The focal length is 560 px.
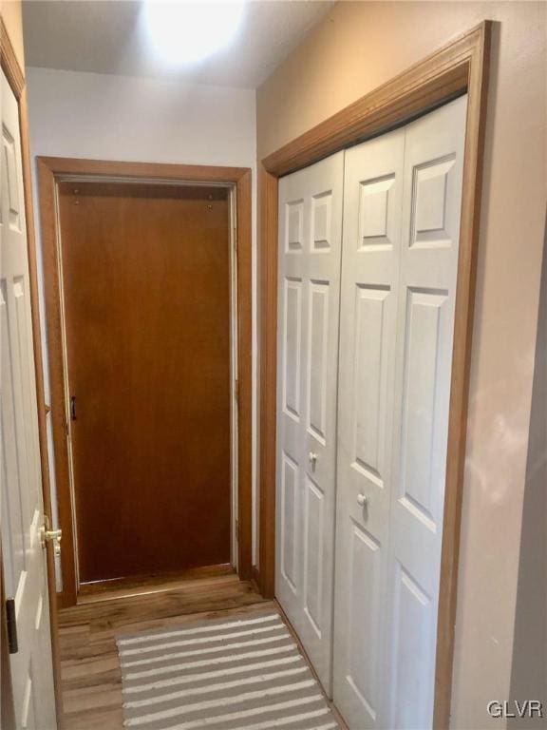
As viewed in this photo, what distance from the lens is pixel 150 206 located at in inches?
99.2

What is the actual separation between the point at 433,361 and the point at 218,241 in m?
1.55

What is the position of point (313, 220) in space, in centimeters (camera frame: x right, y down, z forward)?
(14, -51, 198)

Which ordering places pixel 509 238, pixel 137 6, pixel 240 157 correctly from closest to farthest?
1. pixel 509 238
2. pixel 137 6
3. pixel 240 157

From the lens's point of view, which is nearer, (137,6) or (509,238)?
(509,238)

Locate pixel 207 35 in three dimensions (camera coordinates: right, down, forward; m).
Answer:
(-0.22, -1.10, 1.88)

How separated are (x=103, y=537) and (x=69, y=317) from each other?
1.08m

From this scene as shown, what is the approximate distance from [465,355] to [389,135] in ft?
2.26

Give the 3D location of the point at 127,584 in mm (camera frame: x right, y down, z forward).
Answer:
(-721, 1083, 2773)

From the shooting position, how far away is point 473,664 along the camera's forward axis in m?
1.18

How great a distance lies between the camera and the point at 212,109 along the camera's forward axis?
2.43 m

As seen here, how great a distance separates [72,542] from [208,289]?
4.30ft

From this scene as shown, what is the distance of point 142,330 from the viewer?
2.59m

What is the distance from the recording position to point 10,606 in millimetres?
979

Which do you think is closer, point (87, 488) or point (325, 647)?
point (325, 647)

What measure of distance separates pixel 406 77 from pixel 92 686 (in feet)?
7.45

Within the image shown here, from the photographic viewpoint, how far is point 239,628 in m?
2.45

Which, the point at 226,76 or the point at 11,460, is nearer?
the point at 11,460

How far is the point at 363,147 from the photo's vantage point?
161 cm

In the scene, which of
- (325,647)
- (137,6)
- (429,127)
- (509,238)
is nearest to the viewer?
(509,238)

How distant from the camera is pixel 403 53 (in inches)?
51.8

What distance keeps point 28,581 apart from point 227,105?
204 cm

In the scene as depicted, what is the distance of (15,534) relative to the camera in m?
1.10
